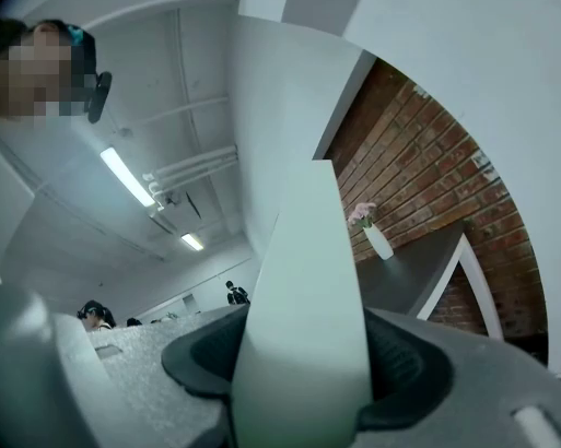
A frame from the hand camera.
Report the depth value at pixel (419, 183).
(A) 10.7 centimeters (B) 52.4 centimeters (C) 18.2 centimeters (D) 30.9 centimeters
(B) 52.4 centimeters
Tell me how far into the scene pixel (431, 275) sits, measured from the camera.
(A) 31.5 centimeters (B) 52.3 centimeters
(A) 31.5 centimeters
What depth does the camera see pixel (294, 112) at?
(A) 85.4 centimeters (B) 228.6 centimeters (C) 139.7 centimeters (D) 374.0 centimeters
(A) 85.4 centimeters
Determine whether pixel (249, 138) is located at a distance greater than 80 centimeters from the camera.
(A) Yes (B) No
(A) Yes
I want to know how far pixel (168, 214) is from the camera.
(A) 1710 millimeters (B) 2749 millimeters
(B) 2749 millimeters
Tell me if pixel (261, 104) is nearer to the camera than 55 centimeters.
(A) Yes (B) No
(B) No
